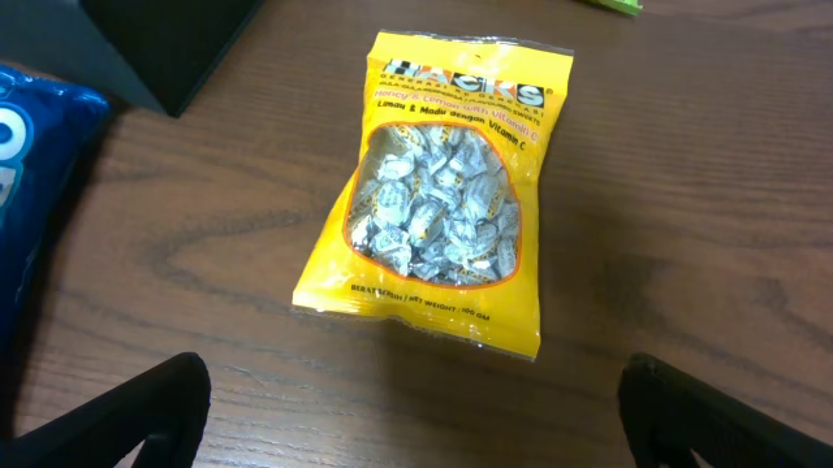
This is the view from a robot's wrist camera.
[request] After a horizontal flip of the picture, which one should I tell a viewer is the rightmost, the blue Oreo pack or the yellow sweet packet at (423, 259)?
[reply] The blue Oreo pack.
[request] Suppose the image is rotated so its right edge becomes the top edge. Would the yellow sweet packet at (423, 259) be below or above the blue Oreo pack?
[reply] Above.
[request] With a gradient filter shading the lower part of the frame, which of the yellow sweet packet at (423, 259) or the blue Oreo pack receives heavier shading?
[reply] The yellow sweet packet.
